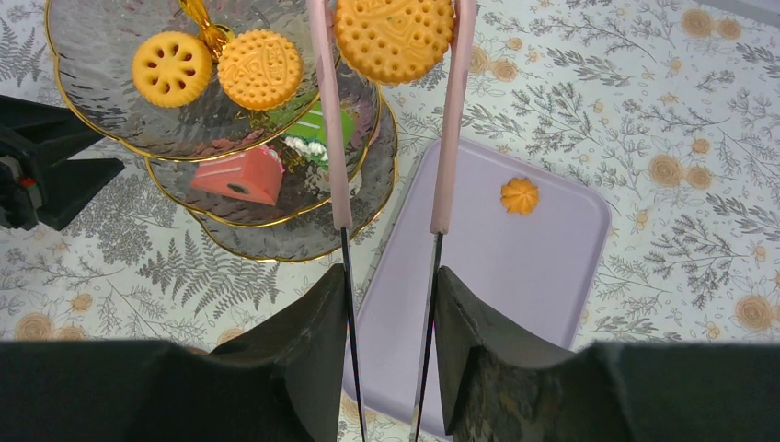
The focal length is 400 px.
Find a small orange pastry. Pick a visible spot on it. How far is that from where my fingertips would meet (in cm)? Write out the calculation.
Where the fingertips would meet: pixel (391, 274), depth ≈ 14.9 cm
Small orange pastry: pixel (518, 192), depth ≈ 44.1 cm
Ahead = object depth − fingertip depth = 44.1 − 14.9 = 29.2 cm
Right of the fingertips ≈ 13.9 cm
Down from the fingertips ≈ -5.4 cm
Distance = √(ahead² + right² + down²) = √(29.2² + 13.9² + (-5.4)²) = 32.8 cm
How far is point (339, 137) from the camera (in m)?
0.137
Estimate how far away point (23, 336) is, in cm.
41.9
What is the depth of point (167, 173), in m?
0.314
